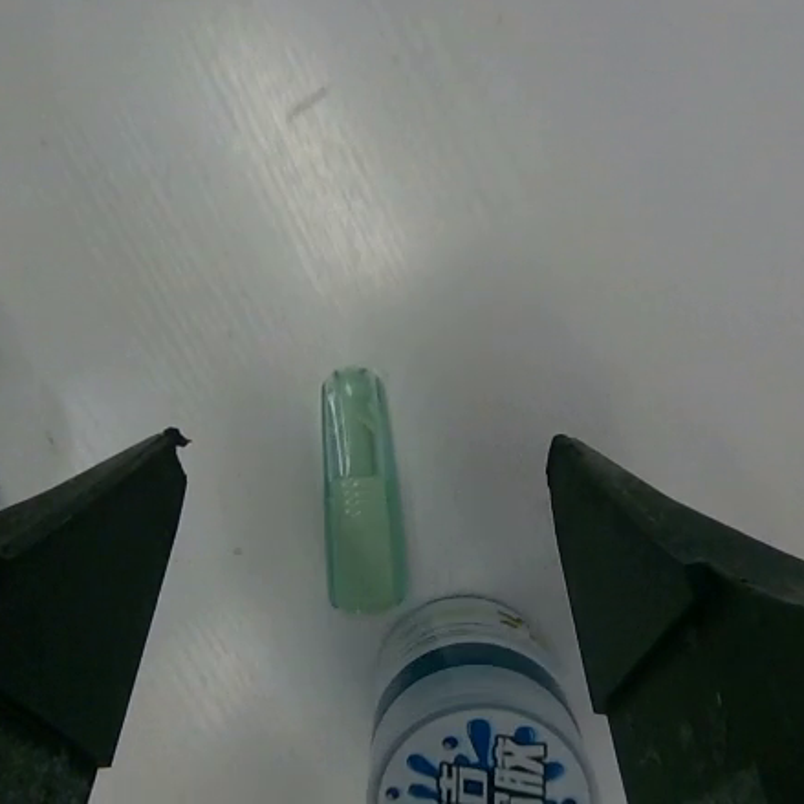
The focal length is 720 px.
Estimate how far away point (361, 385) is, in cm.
24.8
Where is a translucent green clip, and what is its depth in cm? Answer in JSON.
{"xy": [365, 524], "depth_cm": 24.7}
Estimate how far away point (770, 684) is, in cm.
6.2
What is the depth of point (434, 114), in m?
0.25
